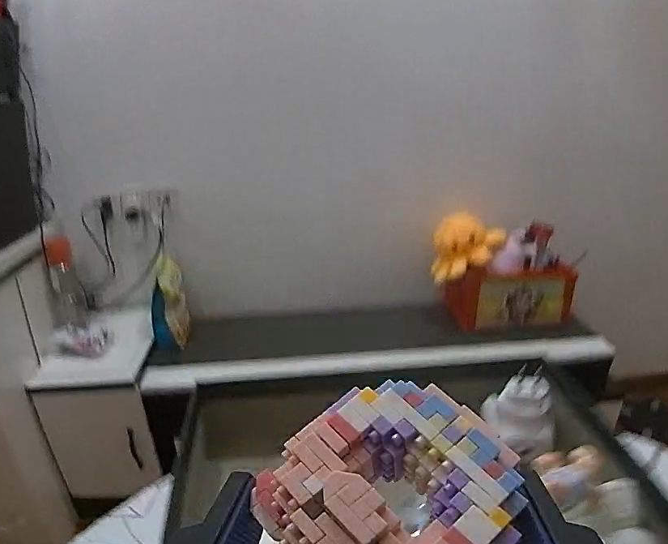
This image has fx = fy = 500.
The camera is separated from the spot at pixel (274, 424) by 35 cm.
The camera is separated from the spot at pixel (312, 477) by 9 cm.
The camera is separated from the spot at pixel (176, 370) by 106 cm.
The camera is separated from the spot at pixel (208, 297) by 134 cm.
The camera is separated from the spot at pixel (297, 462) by 10 cm.
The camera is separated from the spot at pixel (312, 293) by 136 cm.
